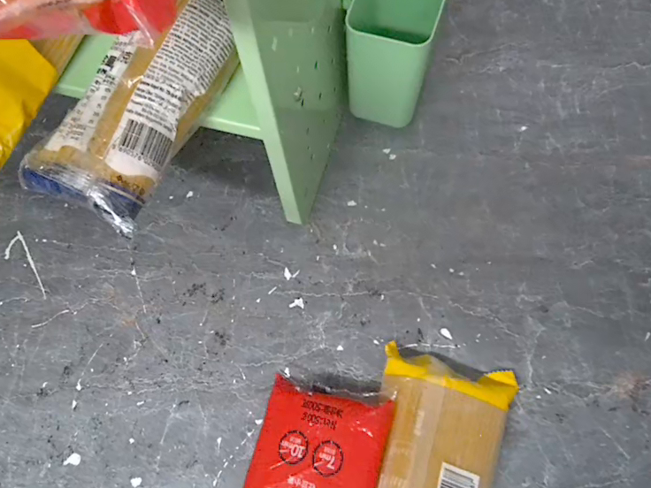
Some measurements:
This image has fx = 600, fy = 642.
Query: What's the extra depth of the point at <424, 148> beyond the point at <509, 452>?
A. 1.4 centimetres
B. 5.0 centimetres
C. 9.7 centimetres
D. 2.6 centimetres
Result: C.
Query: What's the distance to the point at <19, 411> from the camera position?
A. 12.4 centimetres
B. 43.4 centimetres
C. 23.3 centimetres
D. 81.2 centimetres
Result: B.
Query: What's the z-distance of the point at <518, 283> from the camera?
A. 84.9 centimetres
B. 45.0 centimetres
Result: B.
